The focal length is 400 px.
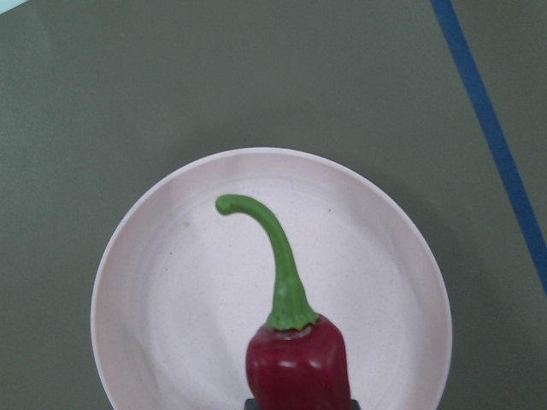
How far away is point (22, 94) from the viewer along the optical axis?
0.838 feet

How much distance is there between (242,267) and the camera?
0.242 m

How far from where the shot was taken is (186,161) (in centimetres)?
24.7

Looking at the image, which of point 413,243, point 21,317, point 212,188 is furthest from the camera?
point 21,317

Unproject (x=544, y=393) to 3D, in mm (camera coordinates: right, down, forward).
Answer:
(161, 111, 234)

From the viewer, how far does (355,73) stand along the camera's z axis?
0.772 feet

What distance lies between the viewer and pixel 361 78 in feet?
0.772

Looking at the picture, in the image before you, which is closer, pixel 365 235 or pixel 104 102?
pixel 365 235

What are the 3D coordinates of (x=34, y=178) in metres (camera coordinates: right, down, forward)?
(-0.155, -0.019, 0.257)

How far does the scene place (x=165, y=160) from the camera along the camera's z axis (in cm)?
24.8

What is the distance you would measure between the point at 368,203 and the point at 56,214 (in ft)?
0.645

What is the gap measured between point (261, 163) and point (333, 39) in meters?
0.087

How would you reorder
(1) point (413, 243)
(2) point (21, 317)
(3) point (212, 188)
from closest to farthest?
(1) point (413, 243), (3) point (212, 188), (2) point (21, 317)

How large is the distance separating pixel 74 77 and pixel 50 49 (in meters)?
0.024

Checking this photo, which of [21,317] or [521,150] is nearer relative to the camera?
[521,150]

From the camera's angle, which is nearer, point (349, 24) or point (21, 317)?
point (349, 24)

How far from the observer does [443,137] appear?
0.763 feet

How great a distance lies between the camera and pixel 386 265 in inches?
9.03

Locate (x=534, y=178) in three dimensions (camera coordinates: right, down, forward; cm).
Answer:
(15.1, -1.6, 22.9)

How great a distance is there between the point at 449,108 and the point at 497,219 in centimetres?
7.0

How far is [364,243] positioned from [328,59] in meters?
0.112

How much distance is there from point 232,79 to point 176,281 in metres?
0.129

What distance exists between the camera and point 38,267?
0.259 metres
